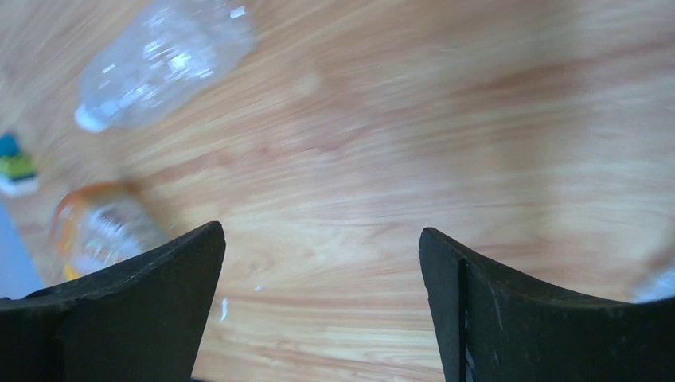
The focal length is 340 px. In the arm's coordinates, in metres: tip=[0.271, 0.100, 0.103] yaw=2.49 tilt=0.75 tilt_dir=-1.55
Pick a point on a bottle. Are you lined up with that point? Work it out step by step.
Bottle: at (184, 43)
Going straight down, the gripper lands at: (394, 180)
Offset right in the image: about -0.114 m
Offset up in the image: about 0.084 m
Image right, in the arm's axes = (cos(yaw), sin(yaw)) = (cos(2.49), sin(2.49)) = (-0.795, 0.606)
Image up, in the arm's axes = (-sin(yaw), cos(yaw)) = (-0.606, -0.795)
Move = offset right * image right + offset up * image up = -0.114 * (-0.795, 0.606) + 0.084 * (-0.606, -0.795) = (0.040, -0.136) m
New position = tip + move = (0.271, 0.100) + (0.040, -0.136) = (0.311, -0.036) m
Distance to move = sqrt(0.040^2 + (-0.136)^2) = 0.142 m
Lined up (within 0.02 m)? 0.142 >= 0.02, so no
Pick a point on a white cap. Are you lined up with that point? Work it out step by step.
White cap: at (90, 123)
Going straight down, the gripper lands at: (394, 180)
Offset right in the image: about -0.286 m
Offset up in the image: about 0.026 m
Image right, in the arm's axes = (cos(yaw), sin(yaw)) = (cos(2.49), sin(2.49)) = (-0.795, 0.606)
Image up, in the arm's axes = (-sin(yaw), cos(yaw)) = (-0.606, -0.795)
Move = offset right * image right + offset up * image up = -0.286 * (-0.795, 0.606) + 0.026 * (-0.606, -0.795) = (0.212, -0.194) m
New position = tip + move = (0.271, 0.100) + (0.212, -0.194) = (0.483, -0.094) m
Distance to move = sqrt(0.212^2 + (-0.194)^2) = 0.287 m
Lined up (within 0.02 m)? 0.287 >= 0.02, so no
